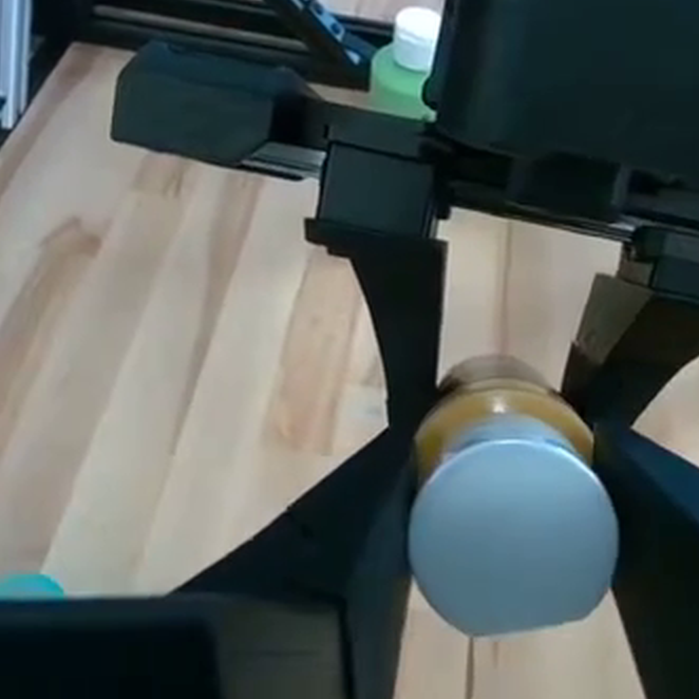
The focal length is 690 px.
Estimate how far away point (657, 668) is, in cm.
8.1
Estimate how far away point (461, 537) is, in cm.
8.6
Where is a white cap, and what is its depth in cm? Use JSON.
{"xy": [417, 20], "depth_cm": 37.3}
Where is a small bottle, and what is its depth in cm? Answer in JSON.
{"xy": [514, 535], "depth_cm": 8.6}
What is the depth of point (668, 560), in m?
0.077
